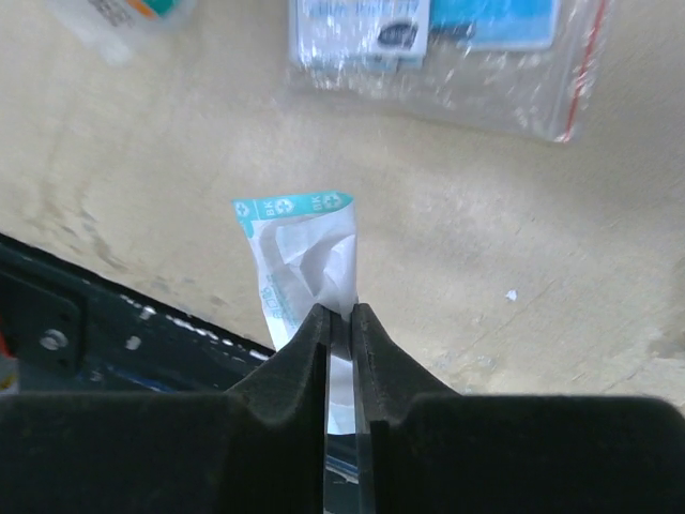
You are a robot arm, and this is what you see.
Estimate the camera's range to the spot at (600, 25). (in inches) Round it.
About 7 in.
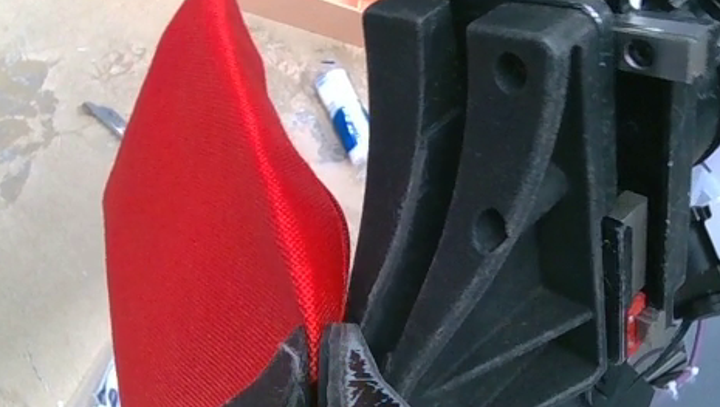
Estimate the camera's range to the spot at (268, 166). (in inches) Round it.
About 7 in.
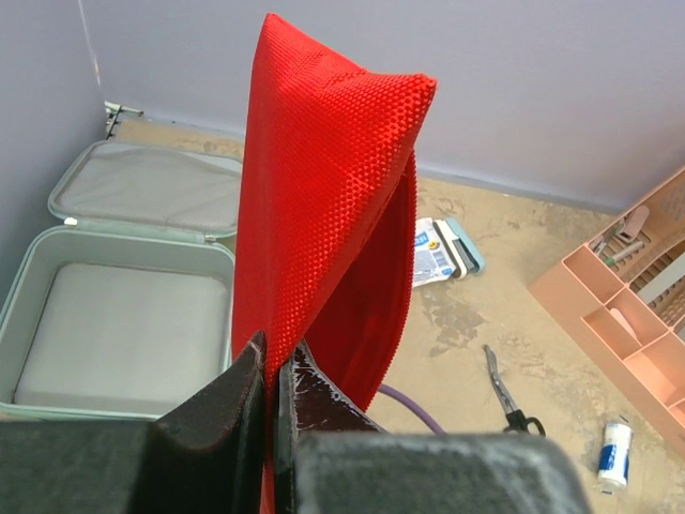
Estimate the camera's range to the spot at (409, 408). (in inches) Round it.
About 24 in.
